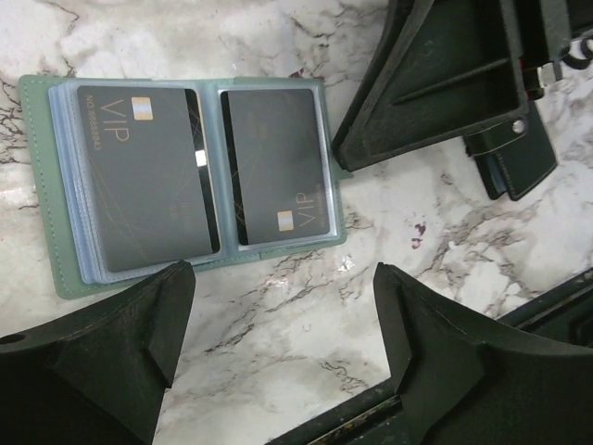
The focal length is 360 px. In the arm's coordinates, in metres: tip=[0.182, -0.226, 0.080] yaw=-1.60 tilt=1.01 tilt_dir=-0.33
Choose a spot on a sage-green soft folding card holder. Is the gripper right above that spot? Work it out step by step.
Sage-green soft folding card holder: at (70, 287)
Spot straight below the gripper: (239, 266)
Error right in the image ≈ -0.083 m
Error up in the image ≈ -0.007 m
Image right, in the arm's axes = (cos(yaw), sin(yaw)) = (cos(-1.60), sin(-1.60)) = (-0.029, -1.000)
Image up, in the arm's axes = (-sin(yaw), cos(yaw)) = (1.000, -0.029)
Move = error right × image right + error up × image up = -0.083 × (-0.029, -1.000) + (-0.007) × (1.000, -0.029) = (-0.005, 0.083) m
New position = tip + move = (0.182, -0.226) + (-0.005, 0.083) = (0.177, -0.143) m
Distance to move = √((-0.005)² + 0.083²) = 0.083 m
Lined up (within 0.02 m)? 0.083 ≥ 0.02, so no
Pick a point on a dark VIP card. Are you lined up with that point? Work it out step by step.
Dark VIP card: at (143, 132)
Spot straight below the gripper: (239, 266)
Error right in the image ≈ -0.054 m
Error up in the image ≈ 0.066 m
Image right, in the arm's axes = (cos(yaw), sin(yaw)) = (cos(-1.60), sin(-1.60)) = (-0.029, -1.000)
Image up, in the arm's axes = (-sin(yaw), cos(yaw)) = (1.000, -0.029)
Move = error right × image right + error up × image up = -0.054 × (-0.029, -1.000) + 0.066 × (1.000, -0.029) = (0.068, 0.052) m
New position = tip + move = (0.182, -0.226) + (0.068, 0.052) = (0.250, -0.174) m
Distance to move = √(0.068² + 0.052²) = 0.086 m
Lined up (within 0.02 m)? 0.086 ≥ 0.02, so no
